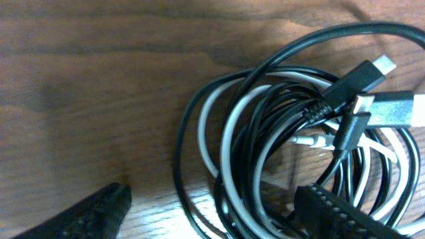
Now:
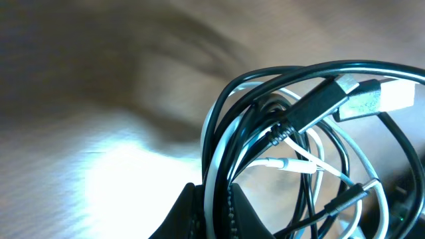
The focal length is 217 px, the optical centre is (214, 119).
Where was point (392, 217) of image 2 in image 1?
out of view
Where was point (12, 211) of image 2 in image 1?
out of view
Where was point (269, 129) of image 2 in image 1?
moved
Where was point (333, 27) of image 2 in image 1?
out of view
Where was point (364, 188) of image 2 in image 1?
moved
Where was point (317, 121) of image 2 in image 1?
moved
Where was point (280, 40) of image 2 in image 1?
out of view
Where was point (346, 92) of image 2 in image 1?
moved
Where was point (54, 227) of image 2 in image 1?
out of view
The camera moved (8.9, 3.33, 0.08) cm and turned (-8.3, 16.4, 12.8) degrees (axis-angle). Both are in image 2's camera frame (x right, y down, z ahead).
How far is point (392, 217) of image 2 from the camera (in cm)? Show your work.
Same point in image 1: out of view, so can't triangulate
Estimated depth: about 30.6 cm
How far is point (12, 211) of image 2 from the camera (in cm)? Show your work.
Same point in image 1: out of view, so can't triangulate
Estimated depth: about 11.9 cm
